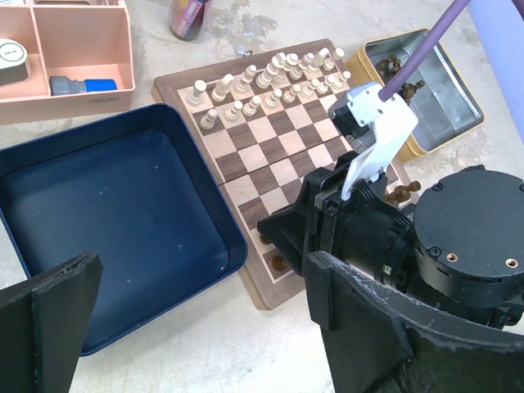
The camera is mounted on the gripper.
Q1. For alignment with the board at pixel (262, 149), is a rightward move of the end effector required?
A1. Yes

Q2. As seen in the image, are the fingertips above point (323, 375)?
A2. Yes

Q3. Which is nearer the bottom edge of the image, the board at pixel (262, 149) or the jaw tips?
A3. The jaw tips

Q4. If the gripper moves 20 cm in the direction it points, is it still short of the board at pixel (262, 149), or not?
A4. Yes

